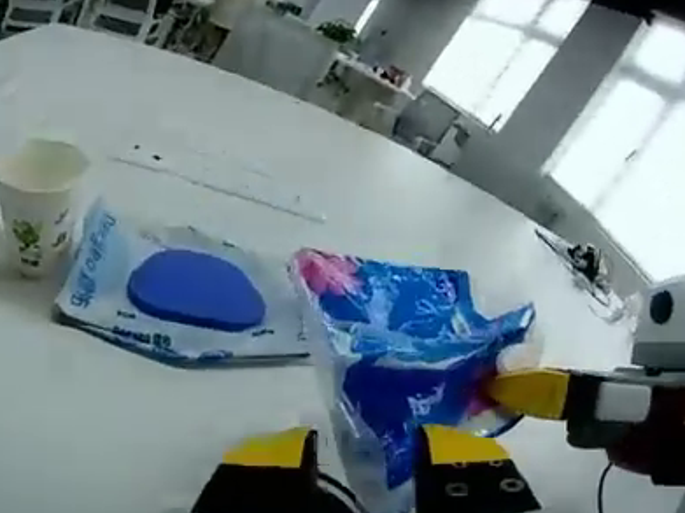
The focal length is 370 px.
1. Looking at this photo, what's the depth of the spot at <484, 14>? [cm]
345.4 cm
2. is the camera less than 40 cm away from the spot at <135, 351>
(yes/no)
yes
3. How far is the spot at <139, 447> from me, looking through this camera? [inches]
6.7 in
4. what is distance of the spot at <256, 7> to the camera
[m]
1.332 m
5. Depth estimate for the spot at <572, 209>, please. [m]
2.213 m
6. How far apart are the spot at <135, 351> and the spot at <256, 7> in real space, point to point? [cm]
162.7 cm
